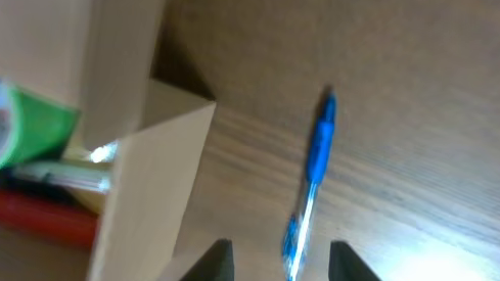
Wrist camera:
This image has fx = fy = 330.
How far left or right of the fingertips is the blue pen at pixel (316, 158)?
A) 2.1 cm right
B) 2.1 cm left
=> A) 2.1 cm right
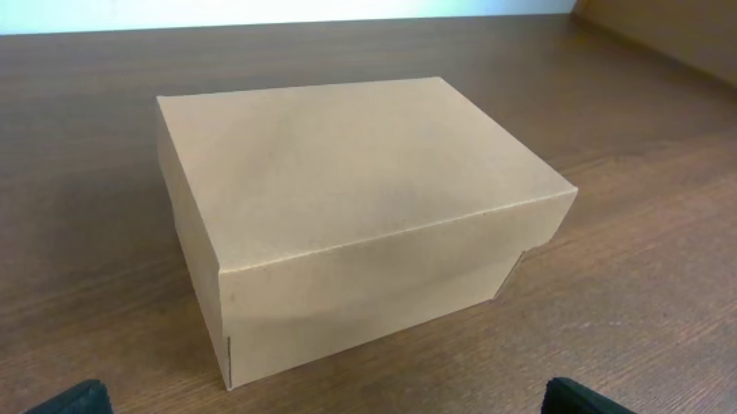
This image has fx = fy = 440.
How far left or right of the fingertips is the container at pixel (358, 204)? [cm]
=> 1.3 cm right
